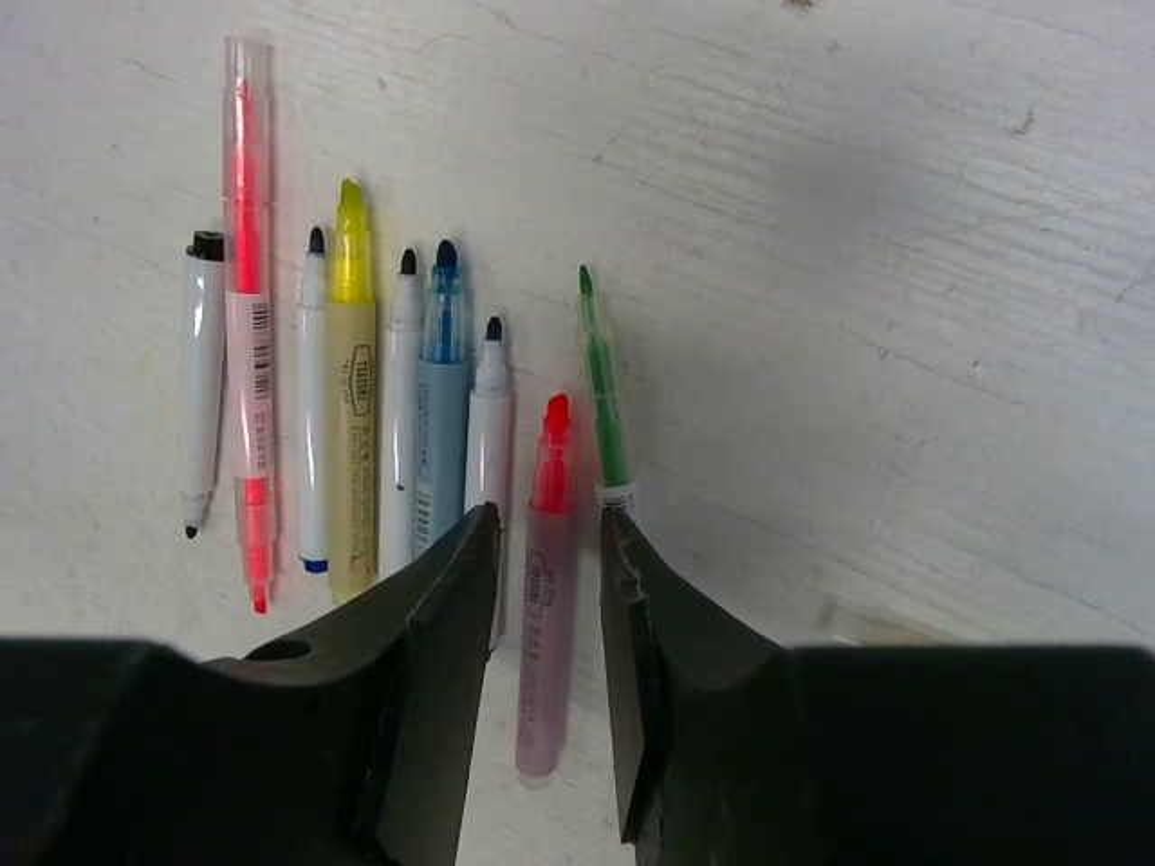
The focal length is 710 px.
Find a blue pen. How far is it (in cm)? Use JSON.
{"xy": [443, 370], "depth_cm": 15.7}
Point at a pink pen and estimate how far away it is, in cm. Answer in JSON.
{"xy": [246, 58], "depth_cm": 15.3}
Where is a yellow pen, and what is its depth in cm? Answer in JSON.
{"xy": [351, 329], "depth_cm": 16.0}
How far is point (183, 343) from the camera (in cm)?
17.8
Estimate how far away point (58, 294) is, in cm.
19.6
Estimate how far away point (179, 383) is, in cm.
19.1
